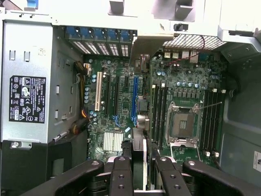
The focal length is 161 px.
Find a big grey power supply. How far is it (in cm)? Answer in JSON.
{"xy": [29, 81], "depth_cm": 22.1}
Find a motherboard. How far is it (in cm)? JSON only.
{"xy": [118, 105], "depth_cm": 36.6}
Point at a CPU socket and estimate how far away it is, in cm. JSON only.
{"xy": [181, 122], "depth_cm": 36.7}
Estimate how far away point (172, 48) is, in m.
0.33
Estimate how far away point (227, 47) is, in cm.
28.8
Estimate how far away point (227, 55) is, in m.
0.30
